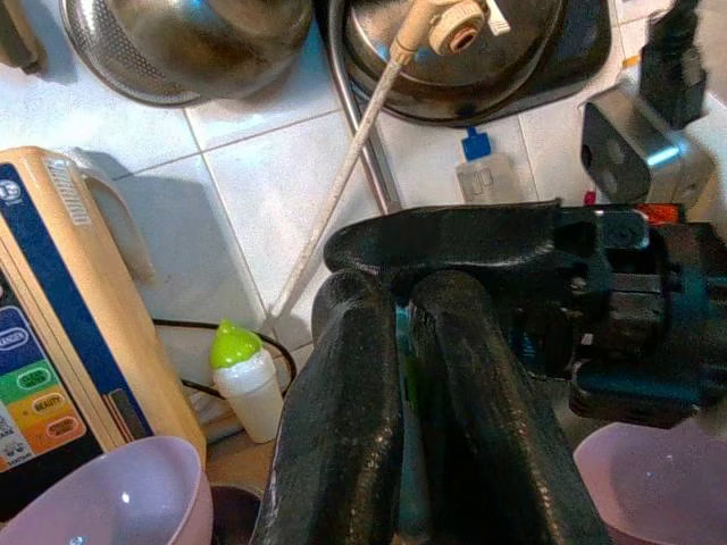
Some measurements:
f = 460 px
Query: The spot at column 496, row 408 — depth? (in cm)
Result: 6.1
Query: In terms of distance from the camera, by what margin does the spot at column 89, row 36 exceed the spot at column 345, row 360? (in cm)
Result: 34.1
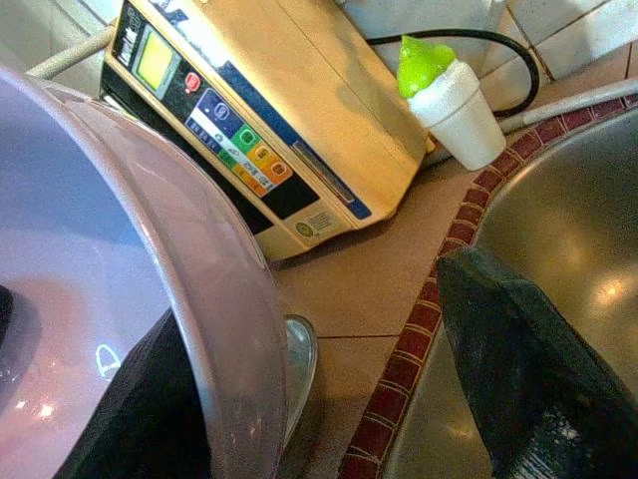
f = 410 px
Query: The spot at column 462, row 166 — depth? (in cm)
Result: 34.8
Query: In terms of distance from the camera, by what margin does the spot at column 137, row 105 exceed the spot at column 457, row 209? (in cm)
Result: 8.1
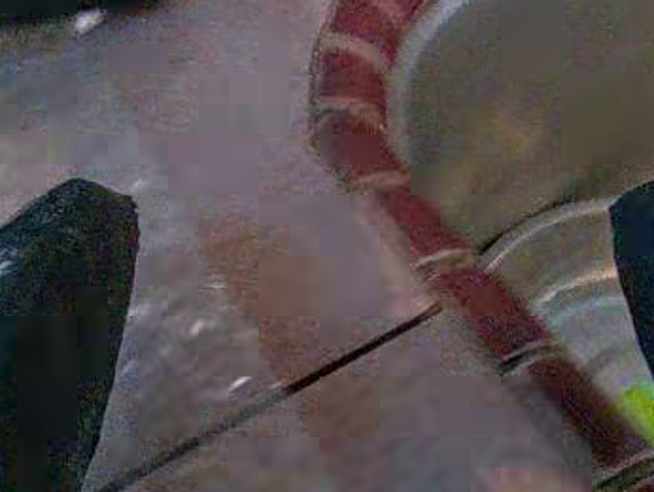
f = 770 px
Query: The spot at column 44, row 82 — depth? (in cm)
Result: 15.5
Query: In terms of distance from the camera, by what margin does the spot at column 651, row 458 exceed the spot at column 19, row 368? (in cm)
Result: 3.2
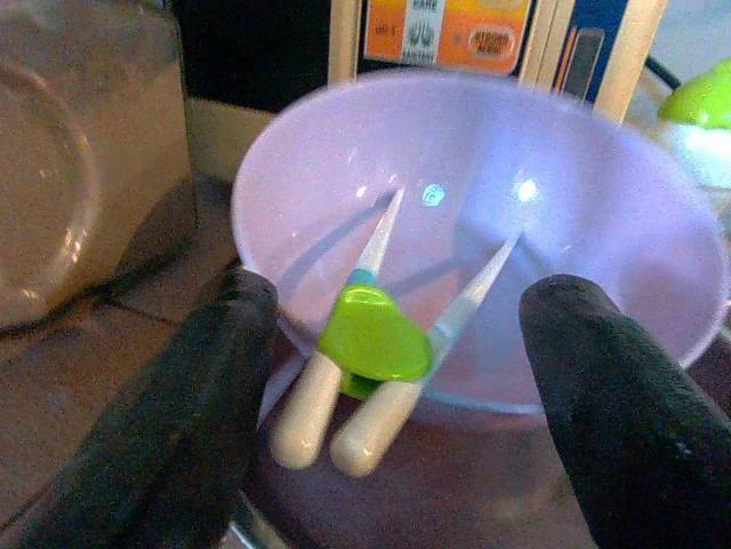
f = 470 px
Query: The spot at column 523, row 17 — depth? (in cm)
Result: 18.0
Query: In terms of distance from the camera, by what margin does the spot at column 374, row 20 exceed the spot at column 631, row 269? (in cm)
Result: 3.8
